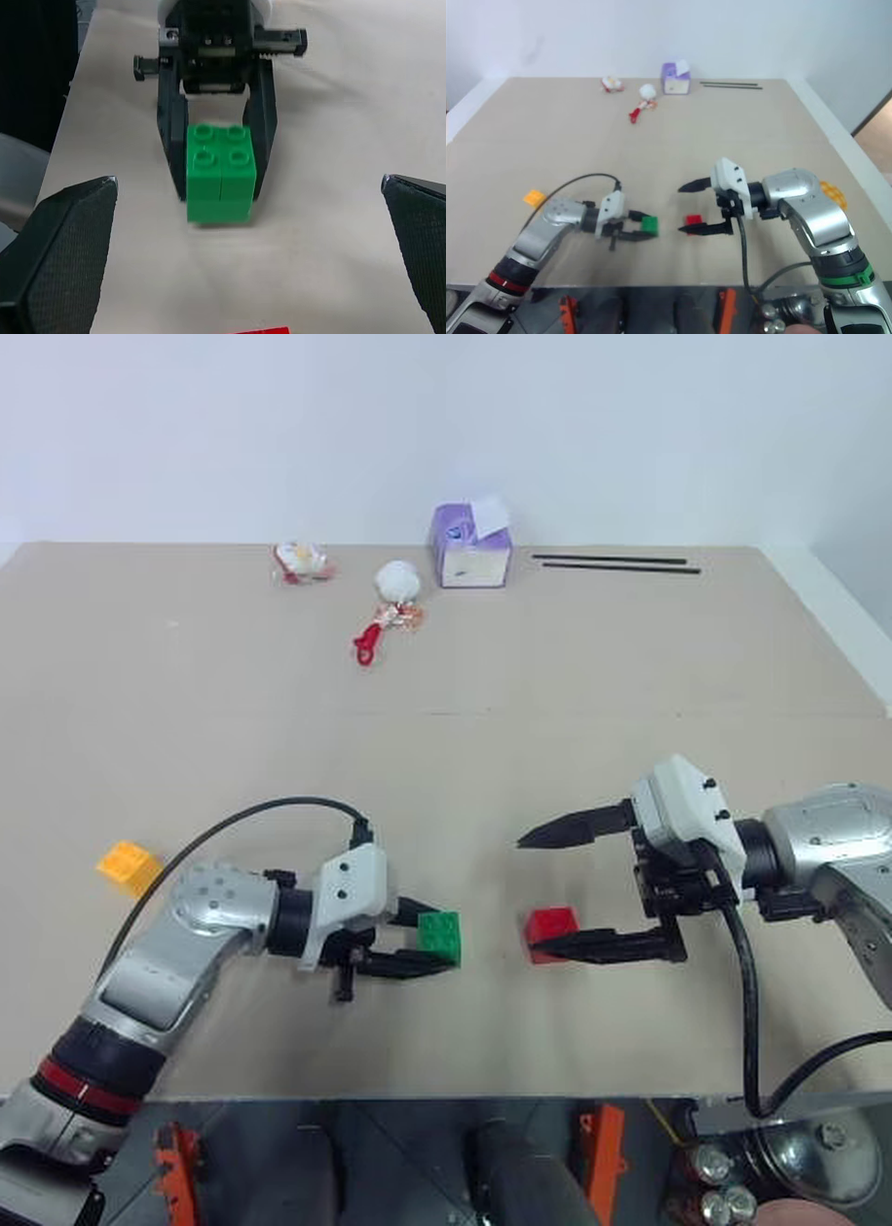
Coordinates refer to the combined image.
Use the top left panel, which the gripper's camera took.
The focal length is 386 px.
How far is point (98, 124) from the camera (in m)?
0.24
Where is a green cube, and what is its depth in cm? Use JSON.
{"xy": [226, 172], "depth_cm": 17.2}
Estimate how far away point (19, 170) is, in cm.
40.0
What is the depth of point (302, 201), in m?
0.21
